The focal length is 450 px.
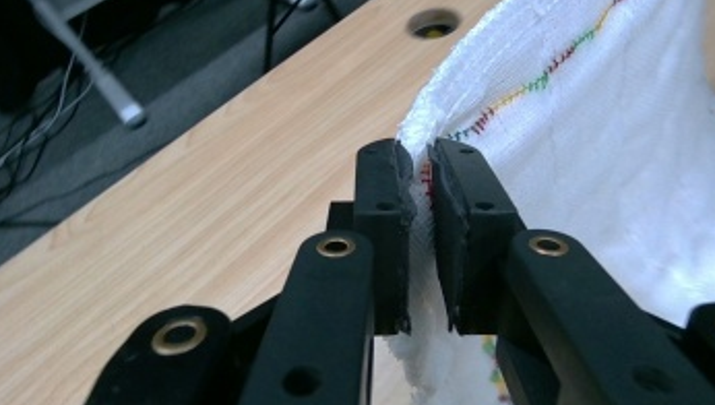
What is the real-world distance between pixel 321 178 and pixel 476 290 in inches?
9.50

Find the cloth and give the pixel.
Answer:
[606,129]

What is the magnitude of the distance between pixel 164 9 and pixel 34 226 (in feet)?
3.636

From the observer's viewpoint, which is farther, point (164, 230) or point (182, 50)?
point (182, 50)

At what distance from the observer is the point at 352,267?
0.072 meters

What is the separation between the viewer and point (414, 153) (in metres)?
0.116

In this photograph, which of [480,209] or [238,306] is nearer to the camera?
[480,209]

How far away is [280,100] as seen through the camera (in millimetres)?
385

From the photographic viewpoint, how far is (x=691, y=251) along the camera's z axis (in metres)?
0.220

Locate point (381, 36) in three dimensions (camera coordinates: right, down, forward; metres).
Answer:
(0.022, -0.154, 0.409)

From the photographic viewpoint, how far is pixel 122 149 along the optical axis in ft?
4.935

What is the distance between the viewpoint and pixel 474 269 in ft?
0.277

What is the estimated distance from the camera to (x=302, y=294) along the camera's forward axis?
0.217ft

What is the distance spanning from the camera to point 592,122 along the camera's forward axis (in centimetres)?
17.1

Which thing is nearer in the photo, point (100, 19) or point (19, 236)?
point (19, 236)

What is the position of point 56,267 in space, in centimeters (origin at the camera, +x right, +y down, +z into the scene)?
(-21.0, 4.5, 32.7)

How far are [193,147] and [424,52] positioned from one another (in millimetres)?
209

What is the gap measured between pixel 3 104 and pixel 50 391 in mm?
1909
